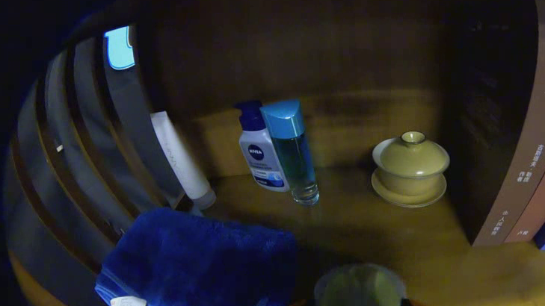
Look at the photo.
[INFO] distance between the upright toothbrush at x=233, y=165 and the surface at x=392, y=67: Not in the image.
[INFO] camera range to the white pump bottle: 0.289 metres.
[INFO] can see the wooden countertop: True.
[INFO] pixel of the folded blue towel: x=198, y=276
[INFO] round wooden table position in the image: No round wooden table in this image.
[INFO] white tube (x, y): x=182, y=160
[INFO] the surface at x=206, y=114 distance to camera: 0.339 metres.
